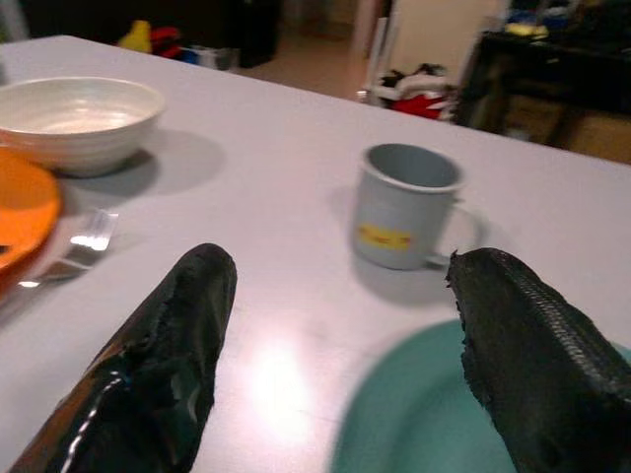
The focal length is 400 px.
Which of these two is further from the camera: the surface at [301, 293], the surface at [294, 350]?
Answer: the surface at [301, 293]
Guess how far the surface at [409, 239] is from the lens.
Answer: approximately 30.1 centimeters
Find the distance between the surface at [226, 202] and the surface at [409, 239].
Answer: approximately 17.6 centimeters
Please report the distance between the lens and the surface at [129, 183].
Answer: approximately 38.7 centimeters
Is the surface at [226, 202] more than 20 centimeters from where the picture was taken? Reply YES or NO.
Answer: YES
